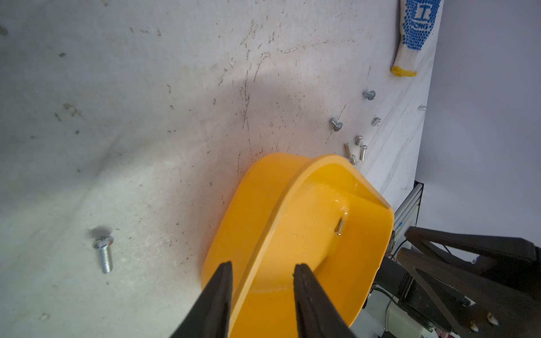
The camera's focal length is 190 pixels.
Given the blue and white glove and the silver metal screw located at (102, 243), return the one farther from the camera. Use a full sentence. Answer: As for the blue and white glove and the silver metal screw located at (102, 243), the farther away is the blue and white glove.
